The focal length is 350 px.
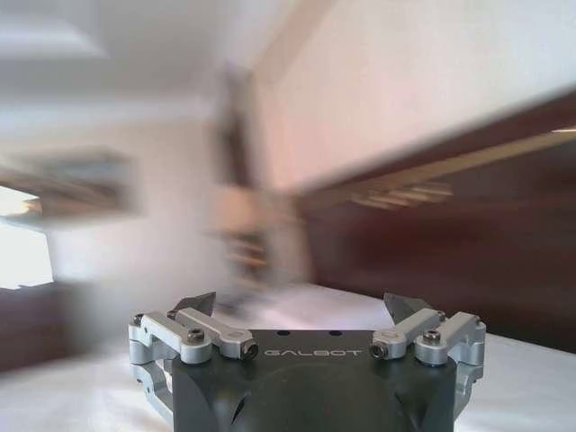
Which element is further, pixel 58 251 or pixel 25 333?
pixel 58 251

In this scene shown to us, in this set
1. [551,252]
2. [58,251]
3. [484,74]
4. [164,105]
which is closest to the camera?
[551,252]

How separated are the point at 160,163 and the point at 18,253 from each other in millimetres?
1379

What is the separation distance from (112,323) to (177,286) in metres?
0.646

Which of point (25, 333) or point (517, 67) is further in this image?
point (25, 333)

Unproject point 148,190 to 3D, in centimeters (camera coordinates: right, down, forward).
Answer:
(-129.3, -26.6, 334.5)

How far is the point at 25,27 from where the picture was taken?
2.073 m

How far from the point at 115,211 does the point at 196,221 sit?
742 millimetres

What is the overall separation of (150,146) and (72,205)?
86.5 cm

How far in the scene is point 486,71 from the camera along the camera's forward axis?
0.984 metres

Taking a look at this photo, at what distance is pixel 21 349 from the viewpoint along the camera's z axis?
261.2 centimetres

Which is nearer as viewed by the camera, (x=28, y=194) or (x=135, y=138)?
(x=28, y=194)

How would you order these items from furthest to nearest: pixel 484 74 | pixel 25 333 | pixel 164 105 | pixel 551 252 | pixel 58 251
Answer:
pixel 164 105, pixel 58 251, pixel 25 333, pixel 484 74, pixel 551 252

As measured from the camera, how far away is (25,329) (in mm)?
2626

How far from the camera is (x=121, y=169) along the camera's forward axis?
3.204 metres

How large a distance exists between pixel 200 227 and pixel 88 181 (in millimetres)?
1069

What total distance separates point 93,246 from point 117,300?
1.752ft

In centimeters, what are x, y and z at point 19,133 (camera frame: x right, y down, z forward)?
(-219.7, -70.3, 290.0)

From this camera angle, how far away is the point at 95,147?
312.7 centimetres

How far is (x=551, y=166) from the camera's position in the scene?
0.813m

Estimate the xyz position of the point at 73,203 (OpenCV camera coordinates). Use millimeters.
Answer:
(-1829, -125, 3040)

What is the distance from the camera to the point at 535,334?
0.906 m

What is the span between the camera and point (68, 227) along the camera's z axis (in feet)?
9.945
